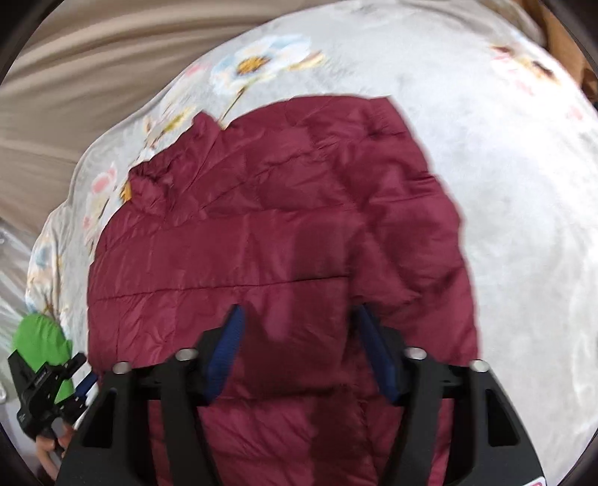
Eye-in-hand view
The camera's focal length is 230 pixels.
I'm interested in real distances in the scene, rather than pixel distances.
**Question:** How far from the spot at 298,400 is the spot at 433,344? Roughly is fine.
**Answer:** 0.09 meters

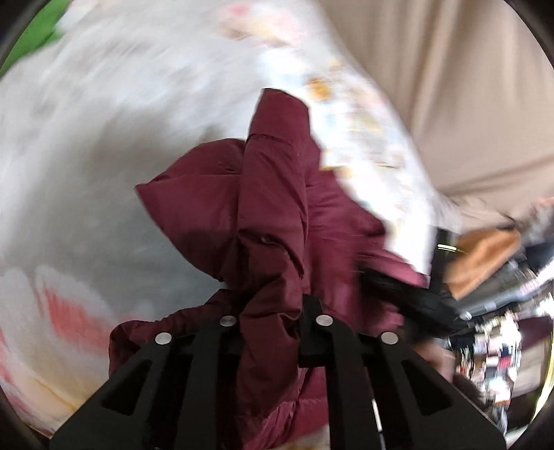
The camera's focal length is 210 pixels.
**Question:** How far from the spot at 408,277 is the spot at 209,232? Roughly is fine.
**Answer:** 0.19 meters

